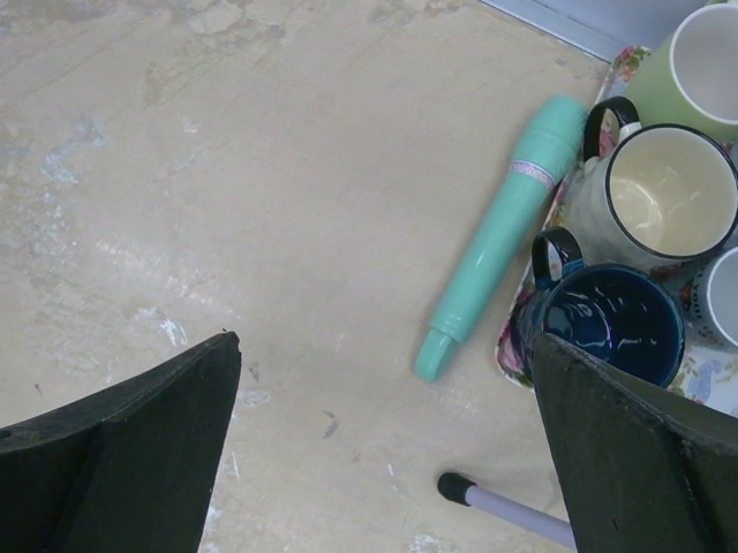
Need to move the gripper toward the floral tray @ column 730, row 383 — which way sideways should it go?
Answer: right
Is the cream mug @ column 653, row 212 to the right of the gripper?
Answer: yep
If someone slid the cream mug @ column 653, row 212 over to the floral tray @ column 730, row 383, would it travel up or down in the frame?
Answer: down
